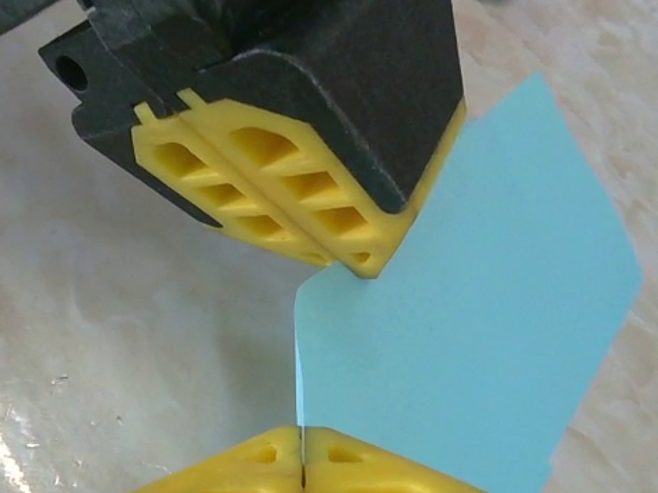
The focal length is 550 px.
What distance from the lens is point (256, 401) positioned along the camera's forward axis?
0.479ft

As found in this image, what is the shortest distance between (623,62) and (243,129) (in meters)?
0.315

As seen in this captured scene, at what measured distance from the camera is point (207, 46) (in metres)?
0.066

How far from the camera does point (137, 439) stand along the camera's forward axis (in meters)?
0.130

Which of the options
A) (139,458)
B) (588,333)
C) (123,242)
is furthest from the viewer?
(588,333)

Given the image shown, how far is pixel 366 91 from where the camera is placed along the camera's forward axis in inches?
3.09

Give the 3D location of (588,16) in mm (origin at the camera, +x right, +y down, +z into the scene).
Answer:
(155, -138, 336)

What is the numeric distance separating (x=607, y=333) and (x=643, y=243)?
60mm

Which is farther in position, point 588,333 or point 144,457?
point 588,333

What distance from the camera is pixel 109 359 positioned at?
0.135 m

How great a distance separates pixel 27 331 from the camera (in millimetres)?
130

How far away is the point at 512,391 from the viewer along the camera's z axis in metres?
0.176

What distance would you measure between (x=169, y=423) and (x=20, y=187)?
7.7cm

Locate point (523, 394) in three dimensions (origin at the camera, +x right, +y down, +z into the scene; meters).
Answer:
(0.062, 0.047, 0.178)

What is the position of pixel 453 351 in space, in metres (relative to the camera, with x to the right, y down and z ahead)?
(0.037, 0.031, 0.166)

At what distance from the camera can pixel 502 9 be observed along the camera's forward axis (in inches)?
11.73

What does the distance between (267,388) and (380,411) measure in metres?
0.031

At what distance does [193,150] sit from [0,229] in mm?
82

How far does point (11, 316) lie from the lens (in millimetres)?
131

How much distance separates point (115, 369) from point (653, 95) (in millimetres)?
322

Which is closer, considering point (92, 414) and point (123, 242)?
point (92, 414)

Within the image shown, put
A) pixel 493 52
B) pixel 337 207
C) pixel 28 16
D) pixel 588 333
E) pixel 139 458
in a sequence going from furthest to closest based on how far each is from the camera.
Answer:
1. pixel 493 52
2. pixel 588 333
3. pixel 139 458
4. pixel 337 207
5. pixel 28 16

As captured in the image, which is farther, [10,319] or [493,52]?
[493,52]
